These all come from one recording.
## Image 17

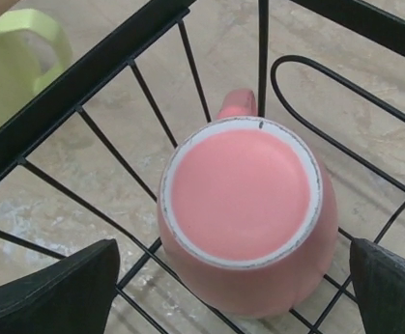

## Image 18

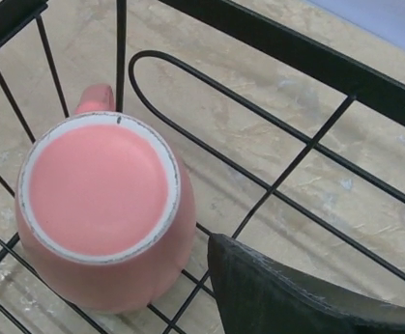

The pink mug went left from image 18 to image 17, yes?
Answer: No.
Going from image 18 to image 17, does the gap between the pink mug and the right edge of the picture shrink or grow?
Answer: Shrink.
